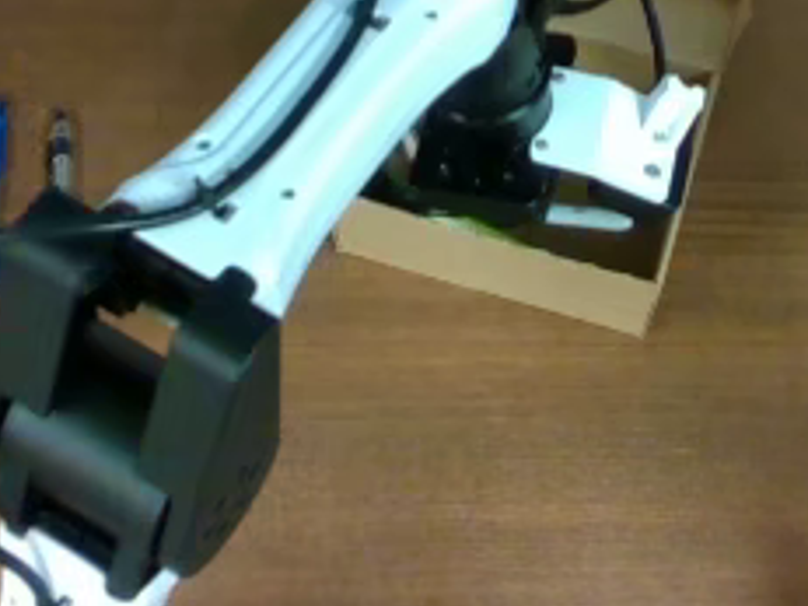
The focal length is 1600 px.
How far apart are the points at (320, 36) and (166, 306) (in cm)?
10.7
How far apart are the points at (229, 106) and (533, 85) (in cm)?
20.6
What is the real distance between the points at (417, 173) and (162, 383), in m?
0.277
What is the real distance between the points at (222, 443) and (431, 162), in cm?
27.7
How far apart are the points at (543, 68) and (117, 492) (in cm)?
28.9
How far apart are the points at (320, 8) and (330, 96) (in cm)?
3.9
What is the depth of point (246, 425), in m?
0.516
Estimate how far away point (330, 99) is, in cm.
54.2
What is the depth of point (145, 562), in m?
0.535
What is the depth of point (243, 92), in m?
0.543
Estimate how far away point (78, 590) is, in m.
0.562
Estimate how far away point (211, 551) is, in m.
0.559
